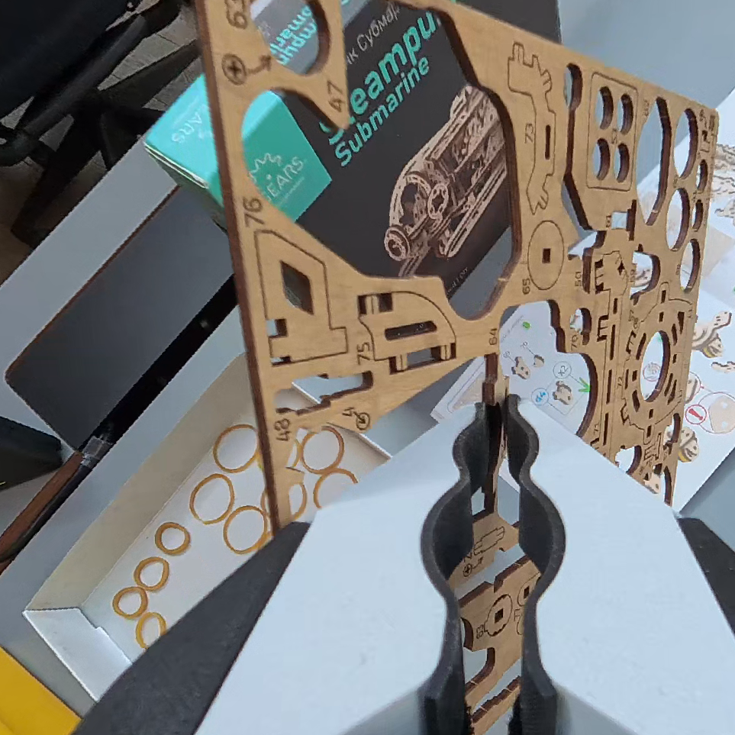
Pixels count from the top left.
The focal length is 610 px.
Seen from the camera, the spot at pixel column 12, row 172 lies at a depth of 1922 millimetres.
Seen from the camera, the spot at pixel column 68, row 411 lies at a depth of 458 millimetres.
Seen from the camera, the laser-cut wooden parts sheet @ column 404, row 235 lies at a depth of 321 millimetres.
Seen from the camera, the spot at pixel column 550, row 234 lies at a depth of 140 millimetres.
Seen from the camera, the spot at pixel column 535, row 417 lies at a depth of 118 millimetres.
